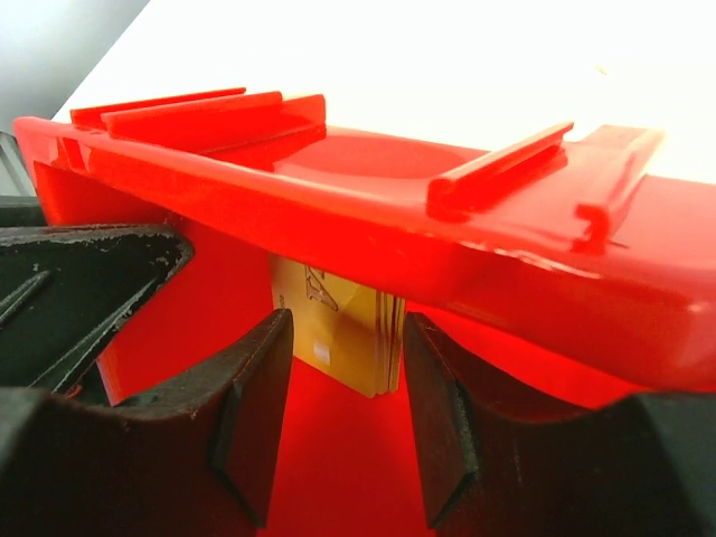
range to the surface at [347, 414] - 0.175 meters
nearer item, the surface at [481, 124] vs the surface at [148, 298] - The surface at [148, 298]
sensor-to-surface at [130, 64] distance - 0.436 meters
farther from viewpoint the surface at [516, 86] vs the surface at [151, 54] - The surface at [151, 54]
